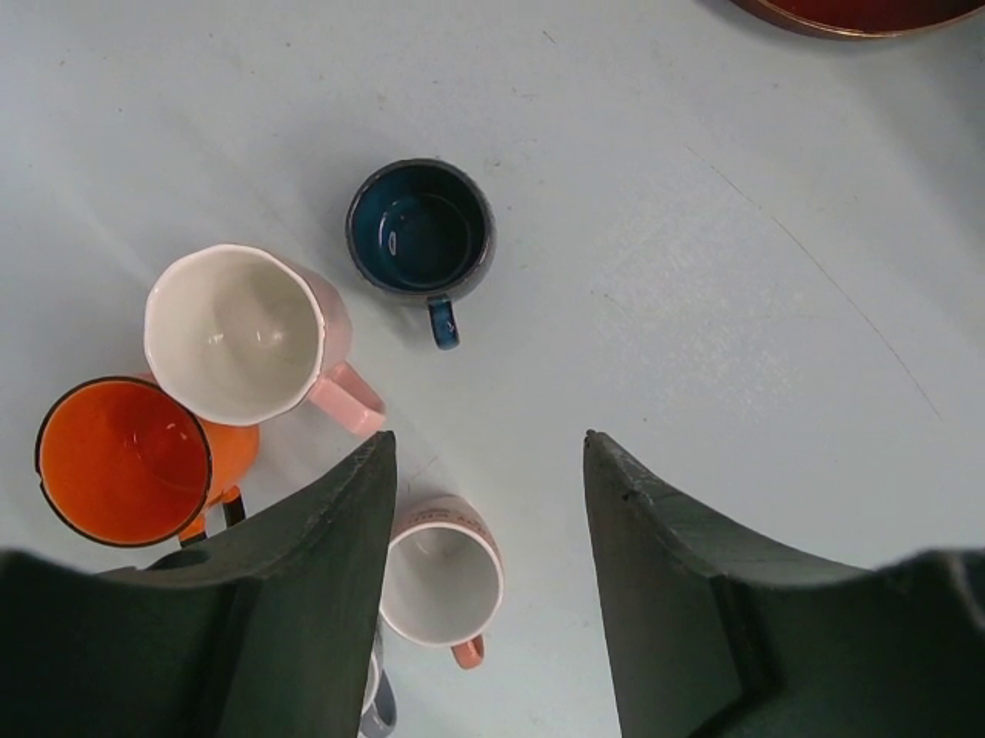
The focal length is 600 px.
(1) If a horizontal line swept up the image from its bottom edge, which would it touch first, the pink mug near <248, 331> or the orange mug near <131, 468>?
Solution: The orange mug
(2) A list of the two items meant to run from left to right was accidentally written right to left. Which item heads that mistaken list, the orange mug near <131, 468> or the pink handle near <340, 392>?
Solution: The pink handle
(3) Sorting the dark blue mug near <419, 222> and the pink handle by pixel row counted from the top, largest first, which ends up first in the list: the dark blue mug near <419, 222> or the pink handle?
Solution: The pink handle
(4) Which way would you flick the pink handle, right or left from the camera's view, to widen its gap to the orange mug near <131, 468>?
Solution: Right
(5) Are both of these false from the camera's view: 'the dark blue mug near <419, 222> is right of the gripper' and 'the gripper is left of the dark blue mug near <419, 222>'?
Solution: Yes
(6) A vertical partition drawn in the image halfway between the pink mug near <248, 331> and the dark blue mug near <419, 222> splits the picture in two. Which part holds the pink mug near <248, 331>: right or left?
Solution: Left
